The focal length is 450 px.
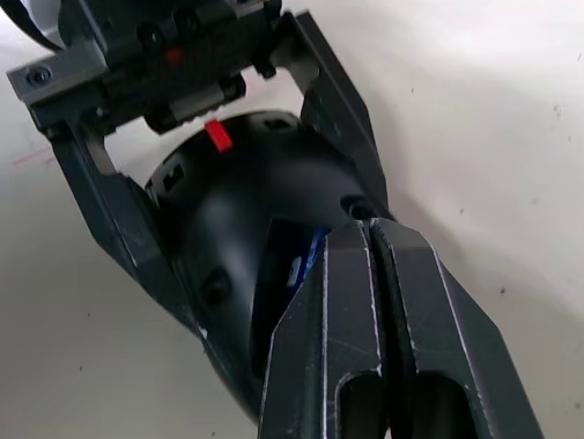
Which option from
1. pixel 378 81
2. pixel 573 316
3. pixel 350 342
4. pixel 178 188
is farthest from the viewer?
pixel 378 81

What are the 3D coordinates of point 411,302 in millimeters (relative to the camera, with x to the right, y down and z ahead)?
(17, 12, 66)

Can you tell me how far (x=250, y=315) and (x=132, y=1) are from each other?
8.7 cm

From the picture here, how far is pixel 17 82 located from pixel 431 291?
0.376ft

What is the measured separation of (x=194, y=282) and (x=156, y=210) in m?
0.03

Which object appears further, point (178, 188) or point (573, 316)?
point (178, 188)

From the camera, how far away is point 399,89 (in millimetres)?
181

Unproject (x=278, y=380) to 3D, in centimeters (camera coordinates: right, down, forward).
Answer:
(-0.2, 2.1, 6.0)

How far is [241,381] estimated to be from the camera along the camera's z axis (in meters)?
0.11

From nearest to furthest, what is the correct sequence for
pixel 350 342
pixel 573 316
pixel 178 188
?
pixel 350 342 → pixel 573 316 → pixel 178 188

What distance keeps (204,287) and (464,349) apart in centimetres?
7.5

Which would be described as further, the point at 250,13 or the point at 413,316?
the point at 250,13

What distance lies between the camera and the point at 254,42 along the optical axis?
0.474 feet

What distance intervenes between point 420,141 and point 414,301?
10.8 cm

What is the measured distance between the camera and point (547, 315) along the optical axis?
0.12 meters

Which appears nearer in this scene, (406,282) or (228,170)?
(406,282)

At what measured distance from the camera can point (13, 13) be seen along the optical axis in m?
0.15

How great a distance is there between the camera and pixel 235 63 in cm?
14.7

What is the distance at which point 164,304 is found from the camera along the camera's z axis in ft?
0.40

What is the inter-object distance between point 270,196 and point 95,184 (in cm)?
4.6

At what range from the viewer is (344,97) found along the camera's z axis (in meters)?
0.14

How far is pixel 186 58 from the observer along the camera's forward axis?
13.3cm

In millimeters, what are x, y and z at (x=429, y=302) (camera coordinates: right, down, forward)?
(20, 12, 66)
